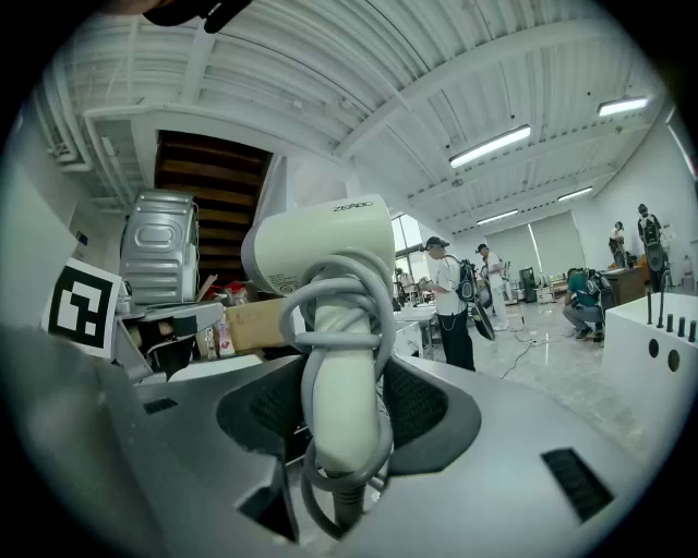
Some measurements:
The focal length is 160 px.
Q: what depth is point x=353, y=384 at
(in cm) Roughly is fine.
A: The depth is 7 centimetres.
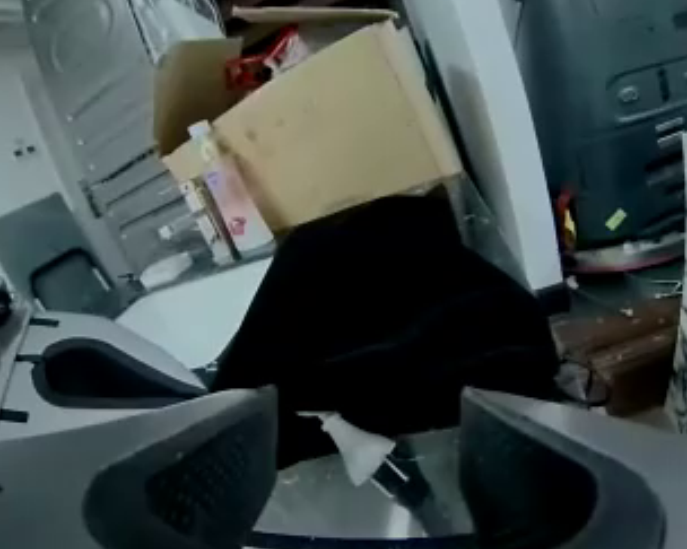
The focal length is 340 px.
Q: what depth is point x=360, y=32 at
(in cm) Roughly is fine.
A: The depth is 44 centimetres.
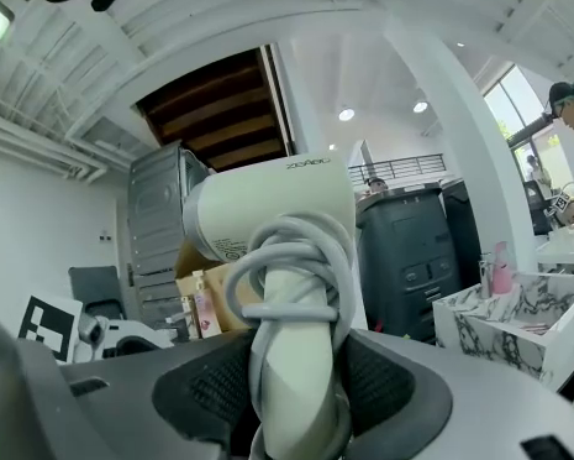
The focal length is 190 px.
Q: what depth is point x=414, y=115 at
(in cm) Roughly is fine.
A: The depth is 420 centimetres.
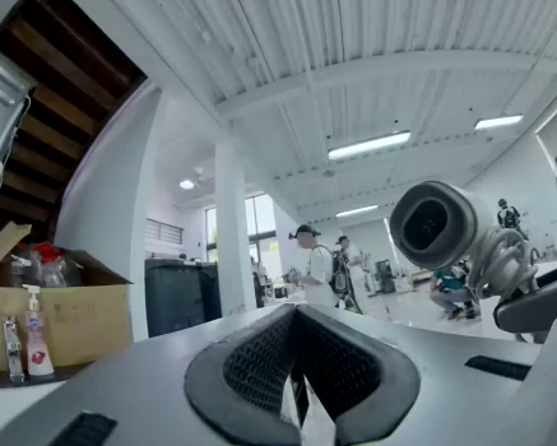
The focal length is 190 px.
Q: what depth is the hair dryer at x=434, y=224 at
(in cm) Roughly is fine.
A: The depth is 13 centimetres.
